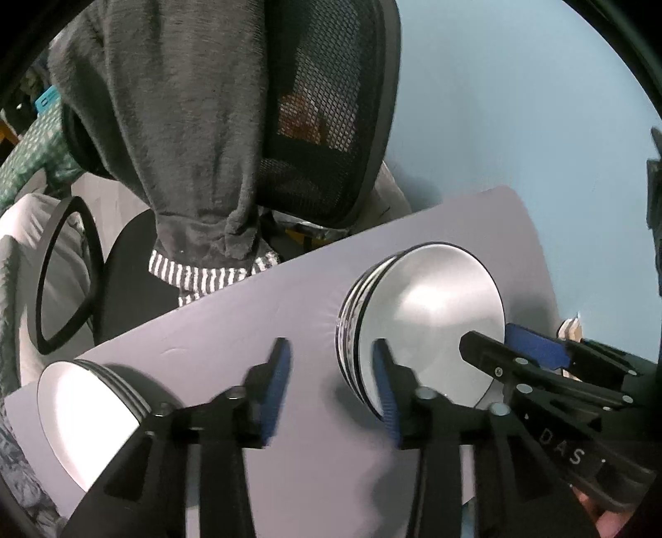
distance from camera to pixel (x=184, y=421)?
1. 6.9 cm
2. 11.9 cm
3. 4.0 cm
1
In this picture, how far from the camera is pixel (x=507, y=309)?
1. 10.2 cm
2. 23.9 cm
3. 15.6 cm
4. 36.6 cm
2
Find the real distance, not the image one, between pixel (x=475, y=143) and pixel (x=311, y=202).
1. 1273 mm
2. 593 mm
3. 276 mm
3
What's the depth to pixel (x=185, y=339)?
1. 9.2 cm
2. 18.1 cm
2
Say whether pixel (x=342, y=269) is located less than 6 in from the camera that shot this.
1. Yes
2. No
2
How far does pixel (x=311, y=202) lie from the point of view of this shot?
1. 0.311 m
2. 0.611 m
1
